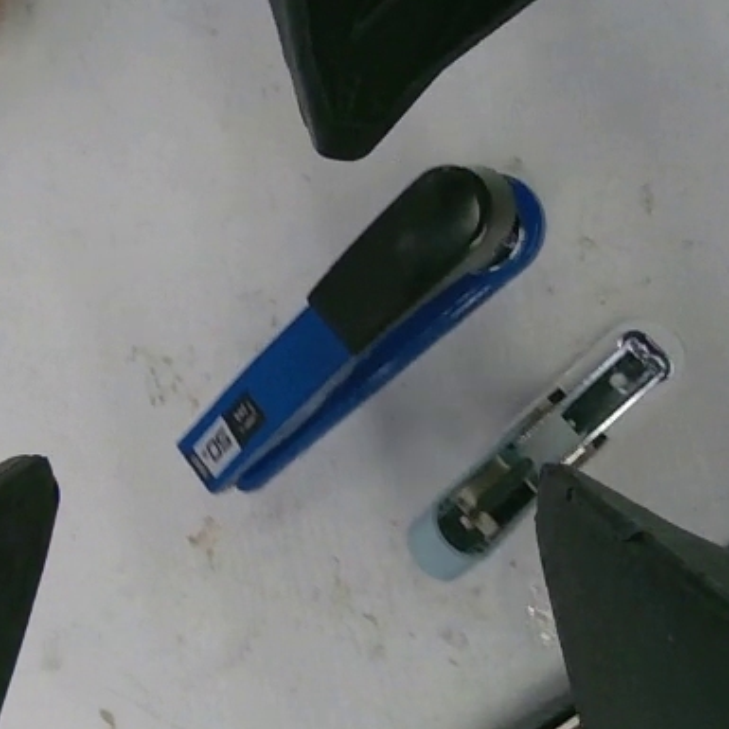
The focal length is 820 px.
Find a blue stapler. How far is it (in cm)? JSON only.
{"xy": [451, 241], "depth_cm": 23.1}
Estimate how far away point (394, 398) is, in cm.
30.3
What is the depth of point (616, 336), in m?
0.272
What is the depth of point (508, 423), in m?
0.289
